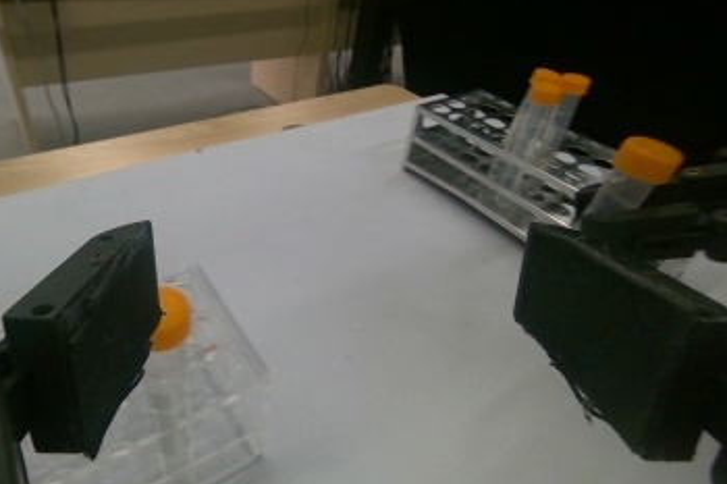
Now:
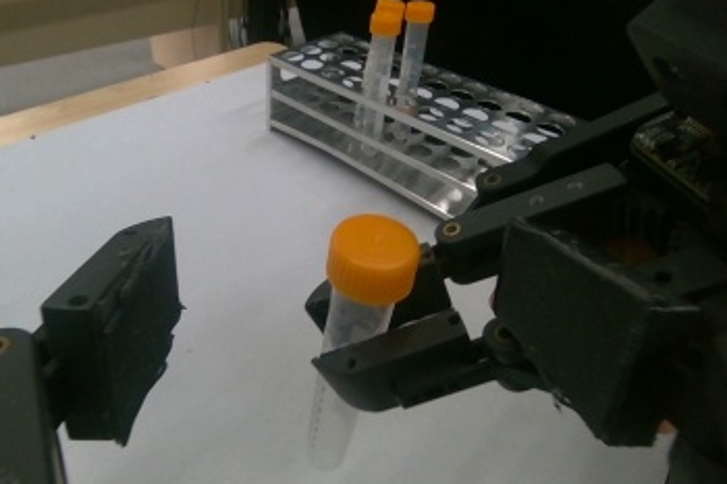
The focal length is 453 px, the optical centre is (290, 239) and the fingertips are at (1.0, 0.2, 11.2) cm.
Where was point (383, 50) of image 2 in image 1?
[534, 115]
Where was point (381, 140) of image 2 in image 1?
[520, 194]
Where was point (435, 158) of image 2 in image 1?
[572, 218]
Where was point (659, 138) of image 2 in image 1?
out of view
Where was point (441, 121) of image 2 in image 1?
[579, 184]
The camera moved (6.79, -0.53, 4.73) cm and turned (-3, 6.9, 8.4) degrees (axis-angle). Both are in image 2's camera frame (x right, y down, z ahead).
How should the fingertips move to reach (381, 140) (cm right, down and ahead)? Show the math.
Match in image 1: (520, 194)
Lens distortion: small
Corrected for the turn = (520, 194) rotated by (3, -6.9, -8.4) degrees = (447, 145)
Disparity in x = 447 - 381 = 66 px
Pixels from centre = 447 - 290 = 157 px
Depth = (focal length · move right - pixels from centre · move ahead) / disparity = (453 · 6.79 - 157 · 4.73) / 66 = (3075.87 - 742.61) / 66 = 2333.26 / 66 = 35.4 cm
Right of the camera = (x - centre x) · depth / focal length = (381 - 290) · 35.4 / 453 = 7.1 cm
Down from the camera = (y - centre y) · depth / focal length = (140 - 239) · 35.4 / 453 = -7.7 cm
Offset = (right, down, depth) - fingertips = (7.1, -7.7, 35.4) - (1.0, 0.2, 11.2) = (6.1, -7.9, 24.2) cm
Would the fingertips close on that exact spot? no
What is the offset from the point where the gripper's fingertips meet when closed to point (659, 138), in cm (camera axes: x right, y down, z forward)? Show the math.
Match in image 1: out of view, so can't triangulate
Estimated depth ≈ 11.7 cm
Right of the camera ≈ 9.7 cm
Down from the camera ≈ -2.6 cm
Offset = (right, down, depth) - fingertips = (9.7, -2.6, 11.7) - (1.0, 0.2, 11.2) = (8.7, -2.8, 0.5) cm
Would the fingertips close on that exact spot? no
